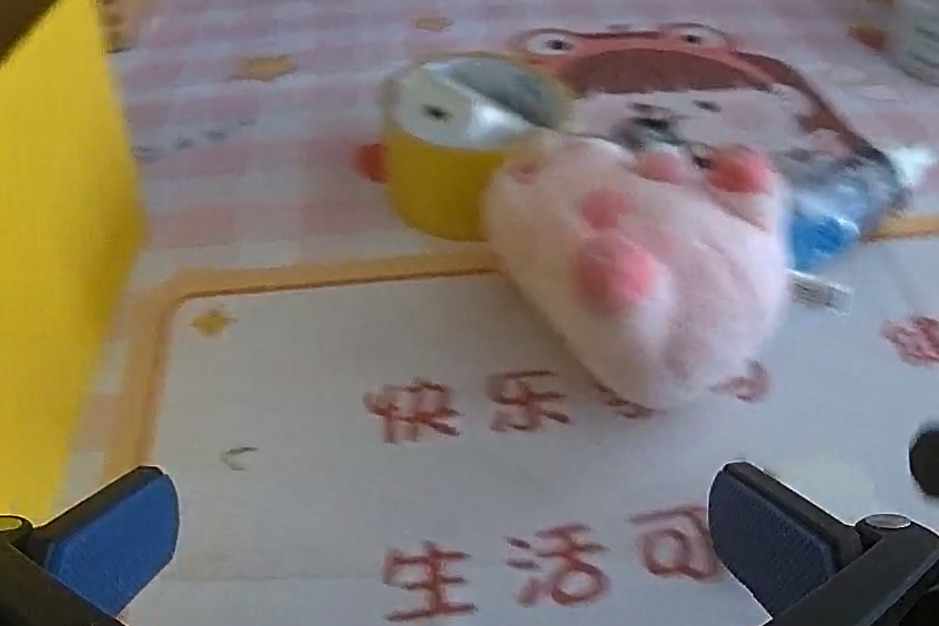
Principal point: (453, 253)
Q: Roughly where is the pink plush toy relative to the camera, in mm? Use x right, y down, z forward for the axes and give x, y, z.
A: (57, -1, 224)
